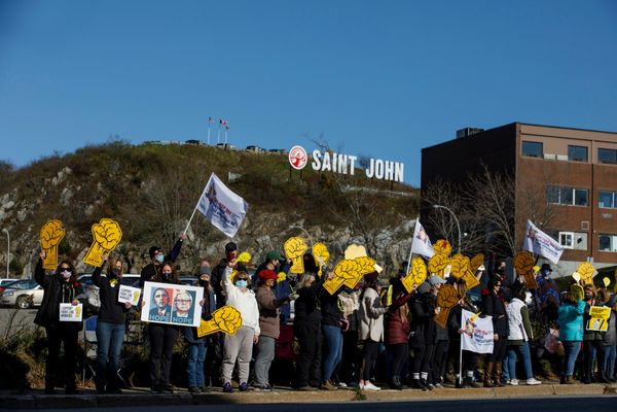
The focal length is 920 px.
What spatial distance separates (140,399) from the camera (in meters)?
13.1

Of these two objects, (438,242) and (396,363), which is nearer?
(396,363)

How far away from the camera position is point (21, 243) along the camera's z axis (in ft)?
251

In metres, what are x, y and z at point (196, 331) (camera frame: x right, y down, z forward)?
(-1.70, 1.90, 13.98)

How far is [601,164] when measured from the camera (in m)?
70.4

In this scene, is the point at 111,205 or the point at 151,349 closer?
the point at 151,349

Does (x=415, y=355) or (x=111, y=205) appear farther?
(x=111, y=205)

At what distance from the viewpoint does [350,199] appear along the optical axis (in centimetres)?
7056

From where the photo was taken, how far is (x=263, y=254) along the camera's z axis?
6681 centimetres

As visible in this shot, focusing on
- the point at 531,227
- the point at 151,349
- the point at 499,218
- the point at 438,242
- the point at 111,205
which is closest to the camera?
the point at 151,349

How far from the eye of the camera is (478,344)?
16828mm

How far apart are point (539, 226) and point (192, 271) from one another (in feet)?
74.6

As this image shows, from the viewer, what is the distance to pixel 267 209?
257ft

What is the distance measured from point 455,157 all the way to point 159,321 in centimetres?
6401

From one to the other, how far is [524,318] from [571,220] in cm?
5207

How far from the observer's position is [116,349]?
44.0 ft

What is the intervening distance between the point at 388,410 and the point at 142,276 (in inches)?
169

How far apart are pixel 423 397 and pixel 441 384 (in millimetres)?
1393

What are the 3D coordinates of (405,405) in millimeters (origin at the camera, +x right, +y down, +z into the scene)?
(1448, 2965, 13672)

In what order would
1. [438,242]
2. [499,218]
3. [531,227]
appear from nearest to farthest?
[438,242], [531,227], [499,218]

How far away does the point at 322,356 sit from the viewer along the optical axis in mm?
15695

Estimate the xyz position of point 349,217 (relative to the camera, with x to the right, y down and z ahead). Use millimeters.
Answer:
(3002, 874, 67812)

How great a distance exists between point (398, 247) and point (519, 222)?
8391 millimetres
